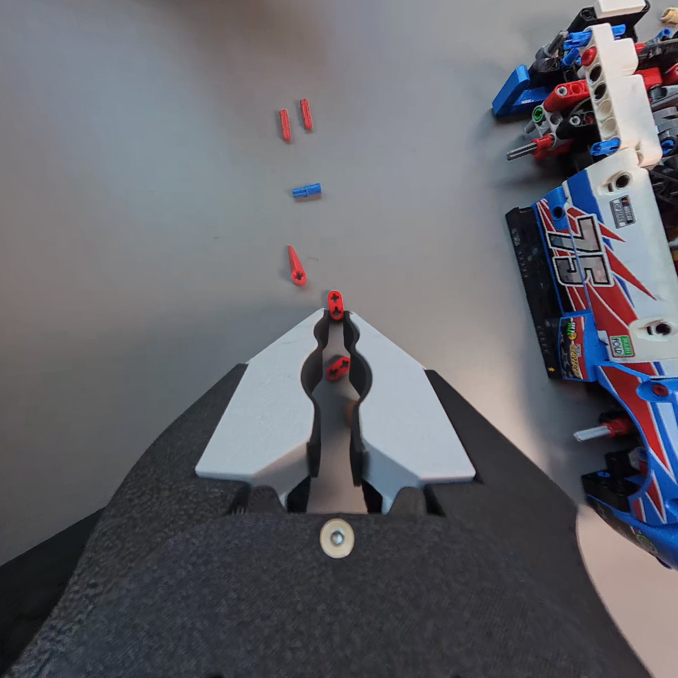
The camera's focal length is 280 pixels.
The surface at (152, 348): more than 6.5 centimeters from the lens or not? Yes
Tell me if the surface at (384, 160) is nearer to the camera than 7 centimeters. No
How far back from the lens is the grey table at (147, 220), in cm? Along the camera's viewing axis, the grey table at (147, 220) is 15.2 centimeters out.
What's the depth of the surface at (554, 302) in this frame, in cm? The depth of the surface at (554, 302) is 15.5 centimeters.
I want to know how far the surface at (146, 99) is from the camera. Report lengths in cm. Relative to the camera, the surface at (146, 99) sits at a depth of 15.5 centimeters.
